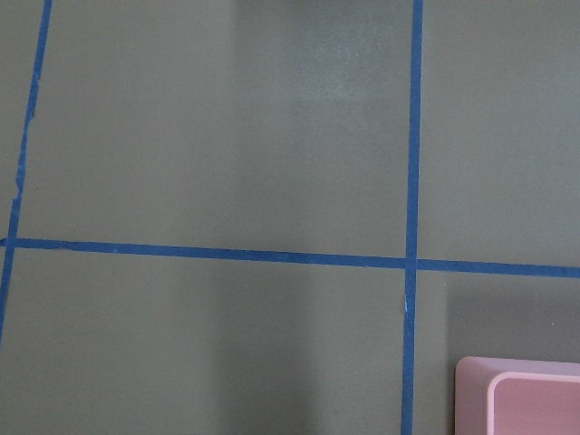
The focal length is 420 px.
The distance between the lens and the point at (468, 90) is 16 in.
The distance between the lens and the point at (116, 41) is 18 in.
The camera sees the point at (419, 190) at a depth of 16 in.
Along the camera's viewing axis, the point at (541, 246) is 15 in out.
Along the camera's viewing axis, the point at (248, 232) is 16 in out.
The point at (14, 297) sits 17 in from the camera.
